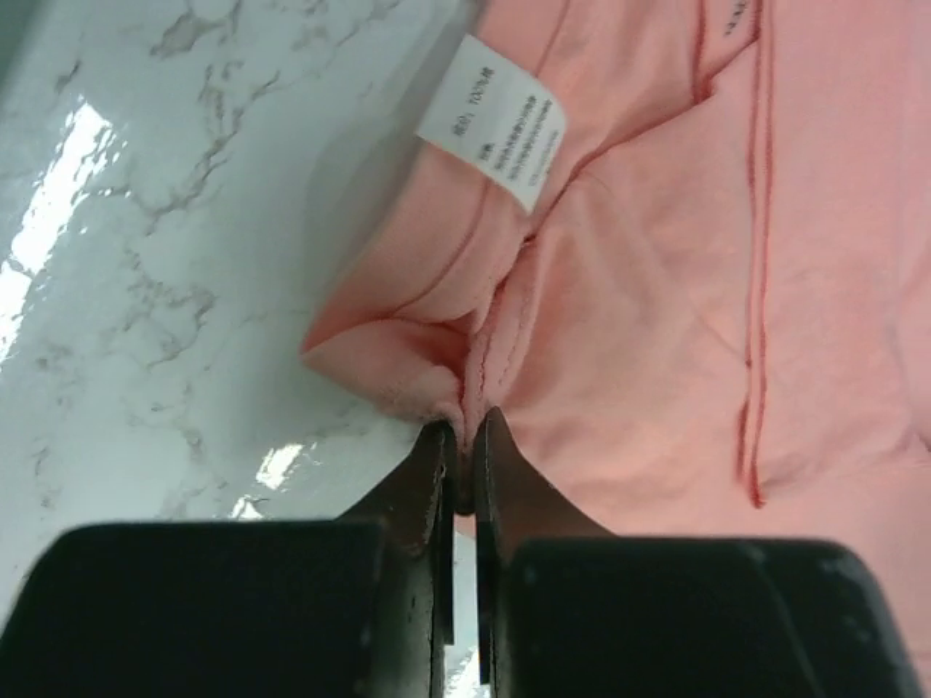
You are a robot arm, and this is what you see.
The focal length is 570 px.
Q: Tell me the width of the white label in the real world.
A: 31 mm
